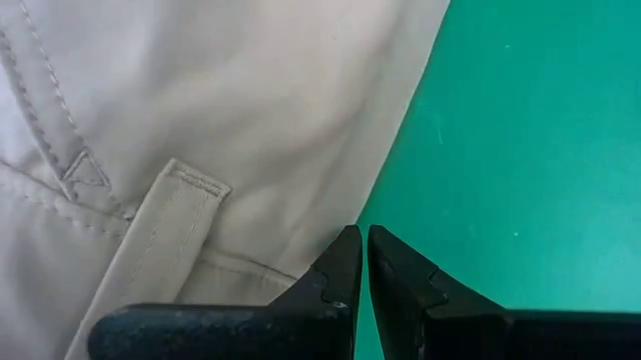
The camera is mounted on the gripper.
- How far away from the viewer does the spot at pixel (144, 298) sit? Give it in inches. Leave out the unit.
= 4.0
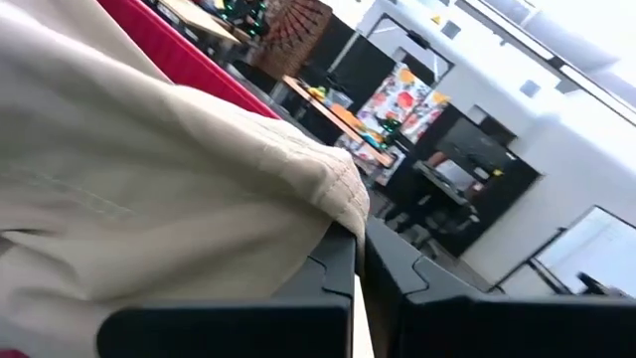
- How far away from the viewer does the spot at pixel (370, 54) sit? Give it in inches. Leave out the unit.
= 134.1
